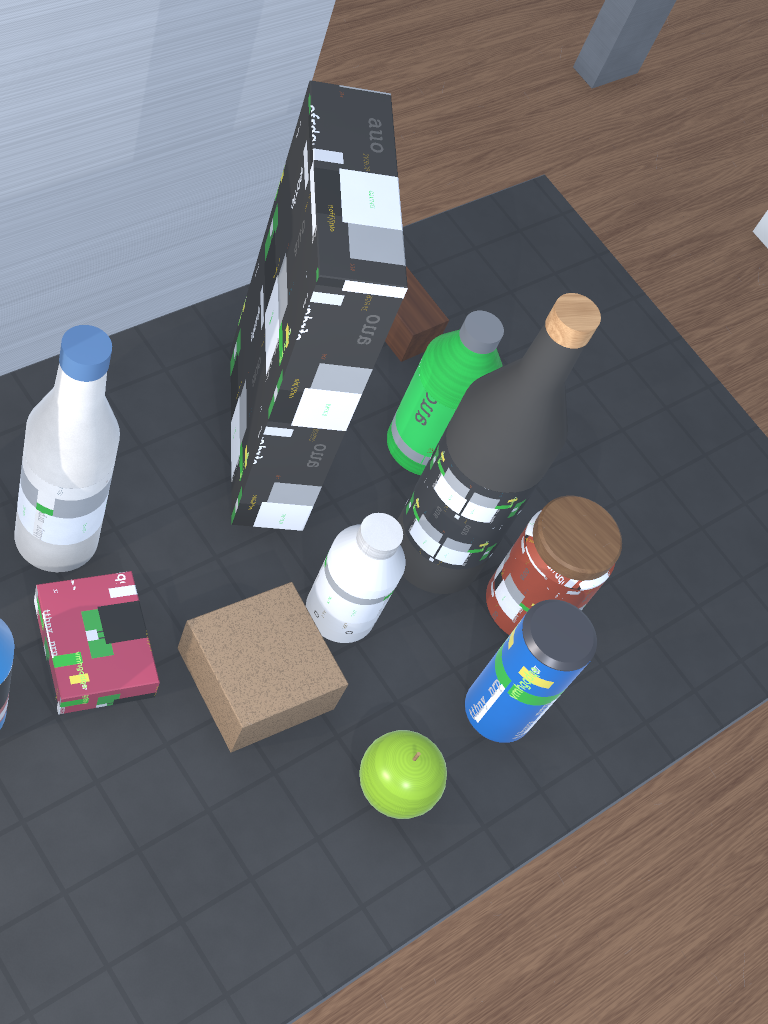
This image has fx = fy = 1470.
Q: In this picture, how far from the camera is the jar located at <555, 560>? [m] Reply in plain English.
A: Maybe 1.032 meters.
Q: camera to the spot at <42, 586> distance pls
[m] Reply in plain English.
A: Close to 1.014 meters.
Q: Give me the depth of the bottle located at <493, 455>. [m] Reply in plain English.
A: I'd say 0.973 meters.
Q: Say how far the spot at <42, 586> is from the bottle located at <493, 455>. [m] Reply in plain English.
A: It comes to 0.324 meters.
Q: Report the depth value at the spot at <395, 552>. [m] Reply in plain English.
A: I'd say 1.008 meters.
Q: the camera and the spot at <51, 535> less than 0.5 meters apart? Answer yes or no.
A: no
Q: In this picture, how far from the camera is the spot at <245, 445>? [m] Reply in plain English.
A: 1.079 meters.
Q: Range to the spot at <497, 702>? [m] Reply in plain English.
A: 1.030 meters or so.
